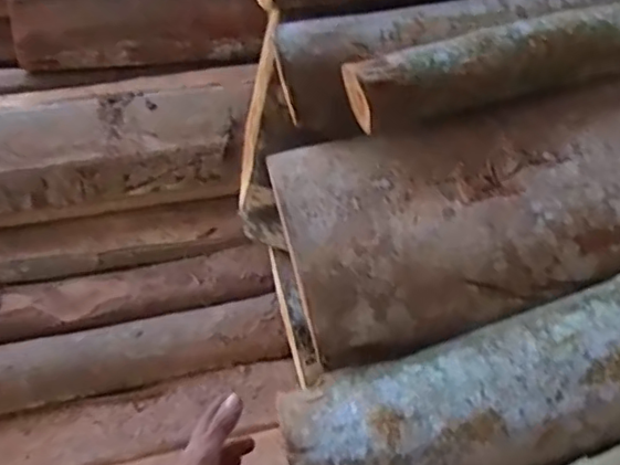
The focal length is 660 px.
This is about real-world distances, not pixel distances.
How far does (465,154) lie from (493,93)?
0.069 meters

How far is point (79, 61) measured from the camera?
137.3cm

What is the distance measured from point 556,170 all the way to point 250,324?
607 millimetres

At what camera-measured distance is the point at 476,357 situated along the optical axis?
603 millimetres

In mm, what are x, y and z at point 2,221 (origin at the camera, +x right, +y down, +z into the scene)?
(-527, -20, 1194)

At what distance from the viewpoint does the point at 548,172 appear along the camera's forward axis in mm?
654

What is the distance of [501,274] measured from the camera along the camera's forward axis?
0.649 metres

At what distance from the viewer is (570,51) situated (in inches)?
26.35

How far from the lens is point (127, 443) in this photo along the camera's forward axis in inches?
41.38

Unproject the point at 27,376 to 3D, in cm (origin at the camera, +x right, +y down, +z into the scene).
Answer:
(-44.2, 22.6, 109.2)

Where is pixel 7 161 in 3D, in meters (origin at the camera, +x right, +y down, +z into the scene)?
(-0.503, -0.119, 1.151)

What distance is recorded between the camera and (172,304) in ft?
3.806

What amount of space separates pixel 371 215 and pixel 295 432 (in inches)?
8.59

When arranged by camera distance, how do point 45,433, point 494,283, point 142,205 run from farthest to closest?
point 142,205 > point 45,433 > point 494,283

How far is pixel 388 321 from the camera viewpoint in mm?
656

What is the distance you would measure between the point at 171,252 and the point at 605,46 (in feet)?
2.612

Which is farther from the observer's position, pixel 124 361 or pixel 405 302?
pixel 124 361

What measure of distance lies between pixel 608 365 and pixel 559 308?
0.068 m

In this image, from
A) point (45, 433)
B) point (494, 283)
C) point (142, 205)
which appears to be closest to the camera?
point (494, 283)

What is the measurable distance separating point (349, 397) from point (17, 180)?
2.656 ft

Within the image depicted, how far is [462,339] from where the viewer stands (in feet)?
2.070

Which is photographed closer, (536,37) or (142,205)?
(536,37)

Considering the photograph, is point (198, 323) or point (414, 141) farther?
point (198, 323)
